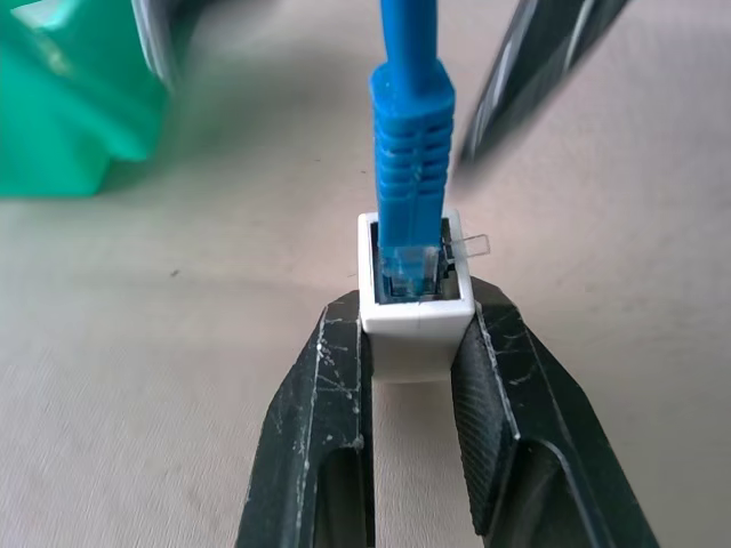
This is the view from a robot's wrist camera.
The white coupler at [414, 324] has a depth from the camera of 8 centimeters.
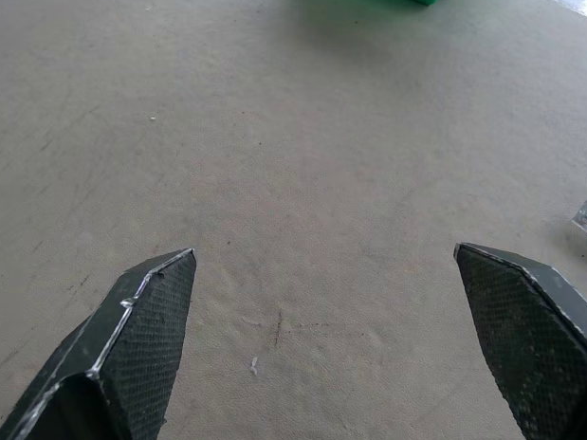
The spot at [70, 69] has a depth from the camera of 17 centimeters.
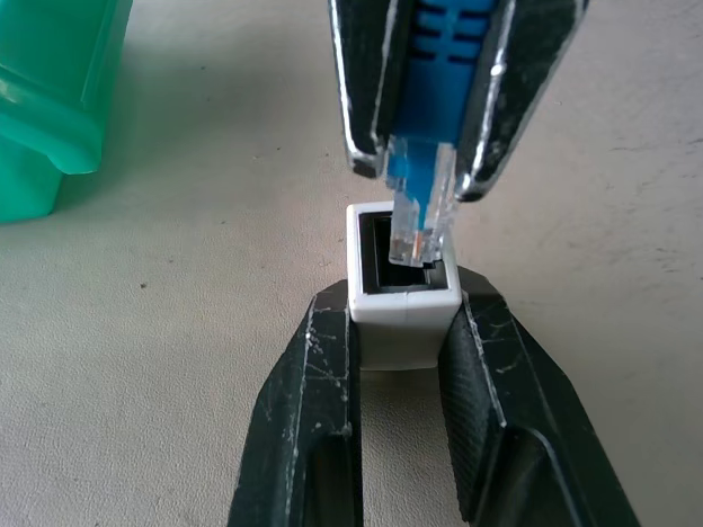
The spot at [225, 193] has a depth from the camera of 12 centimeters.
